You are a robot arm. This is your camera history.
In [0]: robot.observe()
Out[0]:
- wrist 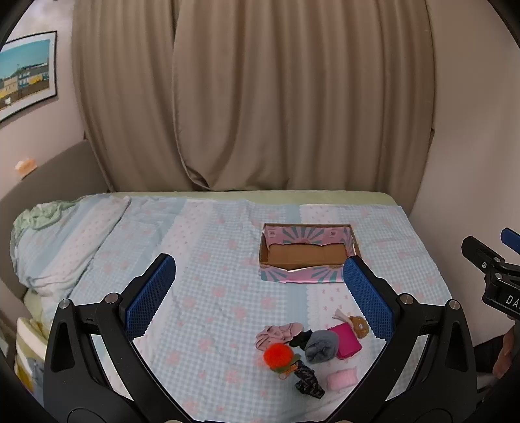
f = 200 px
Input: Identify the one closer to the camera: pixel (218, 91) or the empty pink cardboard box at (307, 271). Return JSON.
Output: {"estimate": "empty pink cardboard box at (307, 271)"}
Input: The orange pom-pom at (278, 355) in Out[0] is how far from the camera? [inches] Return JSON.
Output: {"estimate_in": 14.5}
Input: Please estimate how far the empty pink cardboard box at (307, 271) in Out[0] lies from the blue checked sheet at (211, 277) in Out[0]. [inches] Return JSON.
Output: {"estimate_in": 12.3}
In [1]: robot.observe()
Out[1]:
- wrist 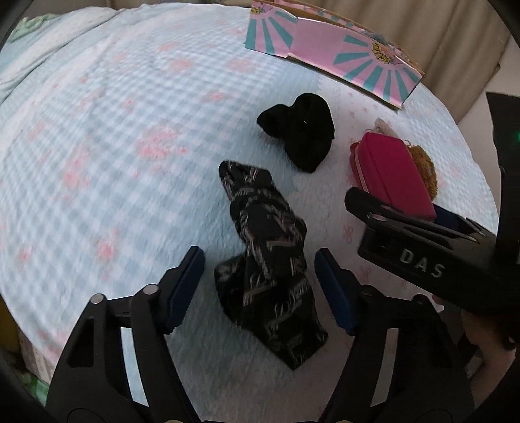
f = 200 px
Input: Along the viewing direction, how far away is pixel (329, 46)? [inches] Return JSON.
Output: {"estimate_in": 9.4}
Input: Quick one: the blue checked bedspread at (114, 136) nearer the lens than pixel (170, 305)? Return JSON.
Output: {"estimate": false}
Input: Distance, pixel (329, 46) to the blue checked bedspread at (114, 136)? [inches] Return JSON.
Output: {"estimate_in": 13.0}
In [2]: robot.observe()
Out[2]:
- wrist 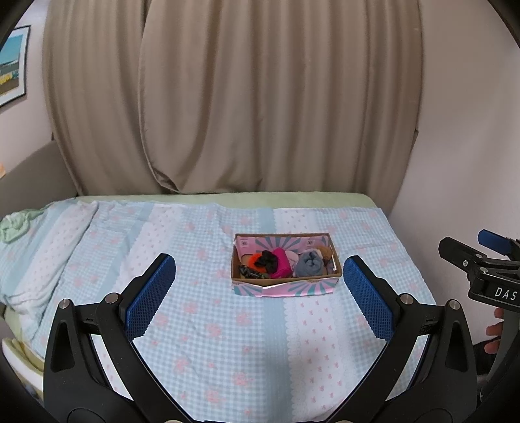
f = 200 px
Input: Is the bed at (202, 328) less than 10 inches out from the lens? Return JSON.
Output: {"estimate": false}
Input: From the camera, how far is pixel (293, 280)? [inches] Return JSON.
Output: {"estimate_in": 19.5}
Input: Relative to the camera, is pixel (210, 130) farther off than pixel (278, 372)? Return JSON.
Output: {"estimate": true}
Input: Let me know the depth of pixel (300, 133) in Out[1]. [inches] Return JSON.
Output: {"estimate_in": 6.2}
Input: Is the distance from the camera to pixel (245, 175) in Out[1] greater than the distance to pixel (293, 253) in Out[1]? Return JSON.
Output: {"estimate": true}
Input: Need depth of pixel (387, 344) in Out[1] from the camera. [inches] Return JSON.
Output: {"estimate_in": 4.1}
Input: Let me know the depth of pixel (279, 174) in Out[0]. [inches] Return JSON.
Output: {"estimate_in": 41.1}
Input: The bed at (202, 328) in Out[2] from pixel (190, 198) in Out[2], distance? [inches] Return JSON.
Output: {"estimate_in": 24.3}
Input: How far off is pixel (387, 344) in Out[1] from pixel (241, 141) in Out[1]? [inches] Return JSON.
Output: {"estimate_in": 8.3}
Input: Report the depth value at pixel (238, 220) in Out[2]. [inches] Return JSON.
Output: {"estimate_in": 31.5}
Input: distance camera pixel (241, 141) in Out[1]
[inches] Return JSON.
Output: {"estimate_in": 6.3}
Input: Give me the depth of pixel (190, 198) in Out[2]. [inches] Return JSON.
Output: {"estimate_in": 36.1}
